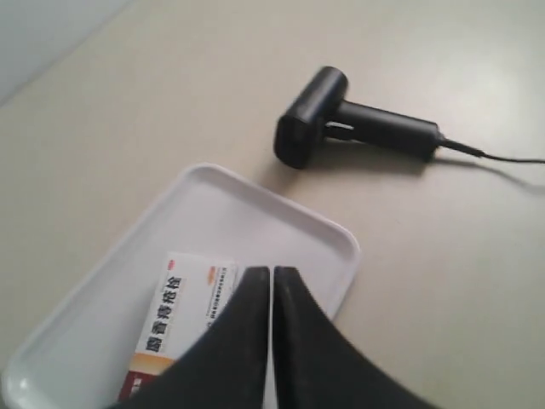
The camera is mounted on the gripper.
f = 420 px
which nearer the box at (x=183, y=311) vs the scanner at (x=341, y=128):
The box
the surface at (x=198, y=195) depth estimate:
42.1 cm
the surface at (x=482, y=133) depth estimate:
44.9 cm
